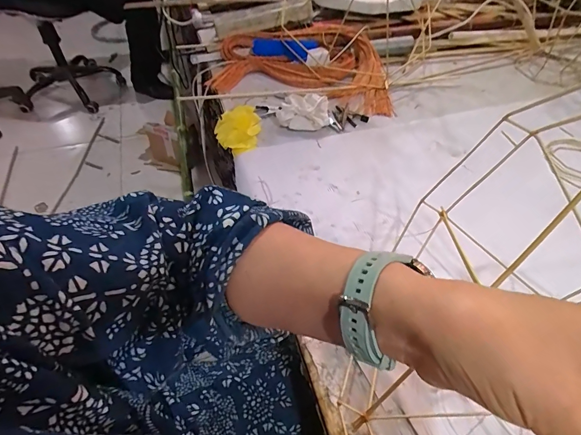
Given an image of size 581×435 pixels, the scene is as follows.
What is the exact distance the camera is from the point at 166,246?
0.831 ft

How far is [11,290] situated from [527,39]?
112.7cm

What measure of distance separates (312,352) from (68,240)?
0.279m

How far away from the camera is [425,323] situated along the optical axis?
0.156 metres

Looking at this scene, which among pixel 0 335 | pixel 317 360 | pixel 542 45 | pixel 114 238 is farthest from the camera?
pixel 542 45

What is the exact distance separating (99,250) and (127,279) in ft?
0.081

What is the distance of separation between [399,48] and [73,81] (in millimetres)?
1991

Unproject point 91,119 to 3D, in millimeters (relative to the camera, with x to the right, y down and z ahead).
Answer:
(-1166, -577, 2077)

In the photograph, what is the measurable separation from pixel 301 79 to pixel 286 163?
0.266 m

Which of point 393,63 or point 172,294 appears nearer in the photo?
point 172,294

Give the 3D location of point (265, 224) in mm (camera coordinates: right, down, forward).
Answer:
(-18, 5, 253)

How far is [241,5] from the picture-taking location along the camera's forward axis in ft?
3.505

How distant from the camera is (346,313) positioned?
18.6 cm

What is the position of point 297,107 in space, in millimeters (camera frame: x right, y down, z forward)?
(13, -202, 653)

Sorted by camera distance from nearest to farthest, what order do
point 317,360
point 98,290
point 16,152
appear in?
point 98,290 < point 317,360 < point 16,152

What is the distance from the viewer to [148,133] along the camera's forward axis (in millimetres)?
1693

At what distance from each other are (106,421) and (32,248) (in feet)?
0.418

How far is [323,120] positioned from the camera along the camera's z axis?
2.123ft

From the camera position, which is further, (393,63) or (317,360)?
(393,63)

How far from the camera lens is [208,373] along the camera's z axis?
47.0cm

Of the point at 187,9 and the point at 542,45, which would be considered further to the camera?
the point at 187,9

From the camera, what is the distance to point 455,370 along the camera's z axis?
0.151 meters

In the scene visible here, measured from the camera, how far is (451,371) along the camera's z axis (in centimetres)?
15.3
